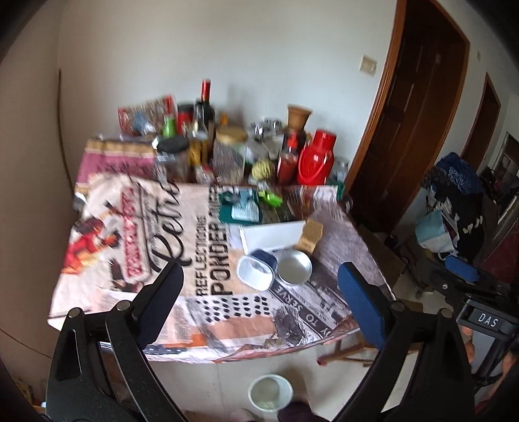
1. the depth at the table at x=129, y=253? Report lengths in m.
0.36
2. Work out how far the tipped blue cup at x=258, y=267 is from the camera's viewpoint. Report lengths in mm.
338
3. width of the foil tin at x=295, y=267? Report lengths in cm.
7
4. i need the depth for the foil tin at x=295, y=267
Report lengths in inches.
15
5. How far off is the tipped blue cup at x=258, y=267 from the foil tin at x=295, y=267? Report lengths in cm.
9
